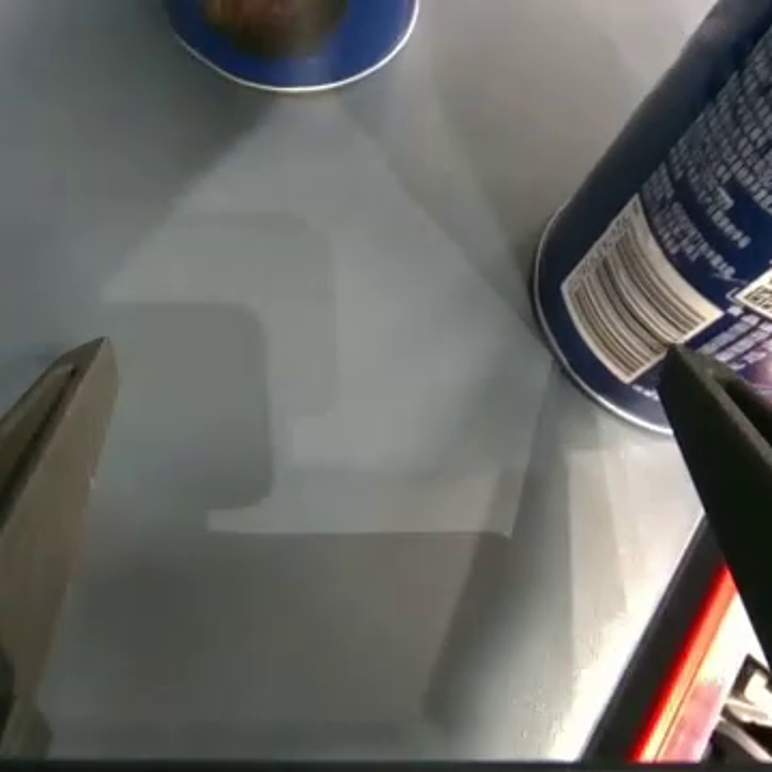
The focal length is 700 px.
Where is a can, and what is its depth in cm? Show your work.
Location: (290, 46)
Edges: (185, 46), (402, 46)
Size in pixels = 402 - 185 = 217 px
Physical size ~ 5.3 cm
Depth = focal length * physical size / size in pixels = 700 * 5.3 / 217 = 17.1 cm
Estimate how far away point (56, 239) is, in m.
0.154
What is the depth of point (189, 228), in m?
0.157
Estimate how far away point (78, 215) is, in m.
0.156
